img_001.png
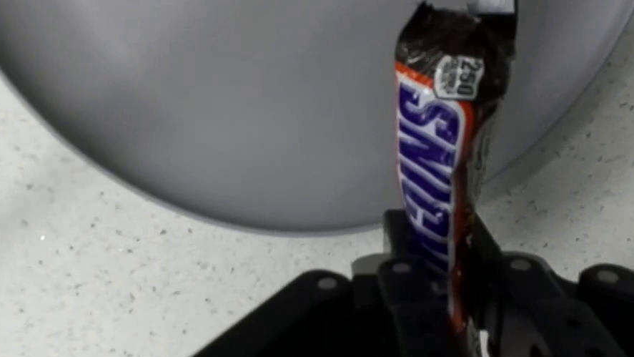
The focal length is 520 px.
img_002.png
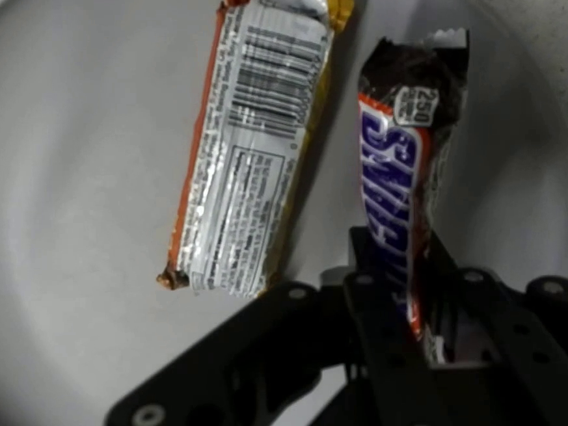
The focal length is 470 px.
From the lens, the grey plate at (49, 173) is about 188 mm away.
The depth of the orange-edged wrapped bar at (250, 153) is 159 mm.
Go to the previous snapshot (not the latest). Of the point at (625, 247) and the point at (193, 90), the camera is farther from the point at (625, 247).
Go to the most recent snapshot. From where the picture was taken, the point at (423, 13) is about 171 mm away.
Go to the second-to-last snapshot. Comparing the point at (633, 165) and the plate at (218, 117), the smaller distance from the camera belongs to the plate at (218, 117).
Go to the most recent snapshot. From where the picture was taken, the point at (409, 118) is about 117 mm away.
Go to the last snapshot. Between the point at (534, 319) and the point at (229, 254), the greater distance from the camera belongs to the point at (229, 254).
